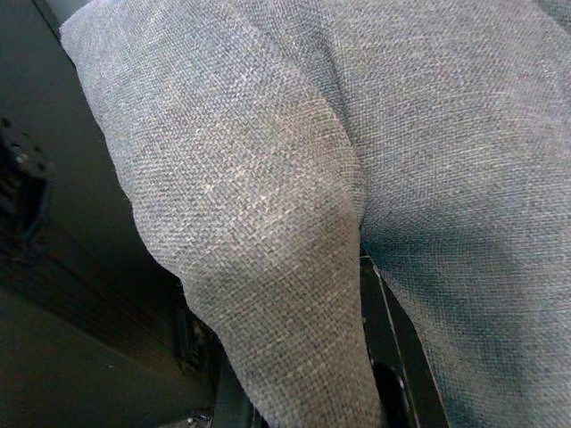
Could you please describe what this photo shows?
A piece of woven cloth fills much of the view, hanging in folds very close to the camera. Behind and below it are dark surfaces and some black parts that are hard to make out.
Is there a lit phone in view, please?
No, there isn't one in view.
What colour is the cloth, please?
The cloth is a greyish blue.
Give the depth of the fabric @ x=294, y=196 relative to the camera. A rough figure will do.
6 cm
